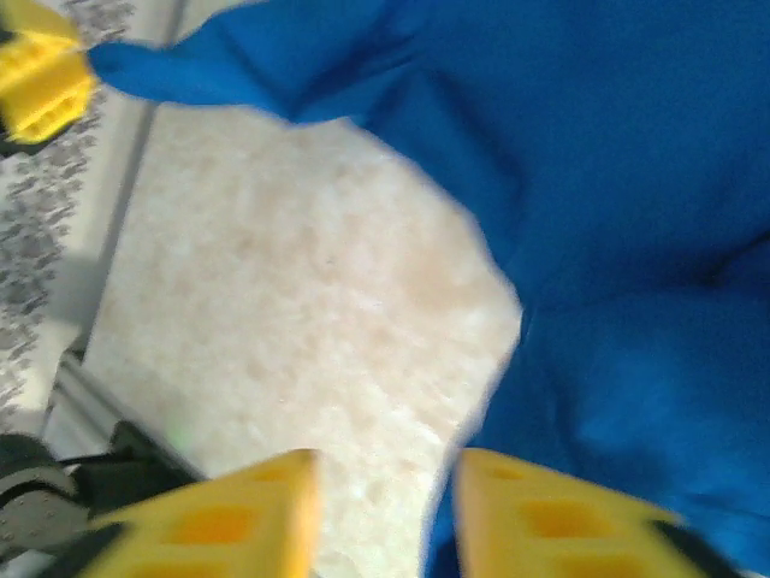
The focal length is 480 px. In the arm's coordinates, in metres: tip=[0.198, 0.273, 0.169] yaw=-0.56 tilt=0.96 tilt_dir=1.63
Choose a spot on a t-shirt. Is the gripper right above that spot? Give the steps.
T-shirt: at (600, 181)
Spot straight below the gripper: (572, 451)
Gap right in the image: about 0.018 m
Gap up in the image: about 0.113 m
Image right, in the arm's axes = (cos(yaw), sin(yaw)) = (cos(-0.56), sin(-0.56)) = (0.847, -0.531)
Image up, in the arm's axes = (-sin(yaw), cos(yaw)) = (0.531, 0.847)
Move = gap right * image right + gap up * image up = 0.018 * (0.847, -0.531) + 0.113 * (0.531, 0.847) = (0.075, 0.086) m
Goal = tip + move = (0.198, 0.273) + (0.075, 0.086) = (0.273, 0.359) m
Length of the move = sqrt(0.075^2 + 0.086^2) = 0.114 m
Lined up (within 0.02 m)? 0.114 >= 0.02, so no
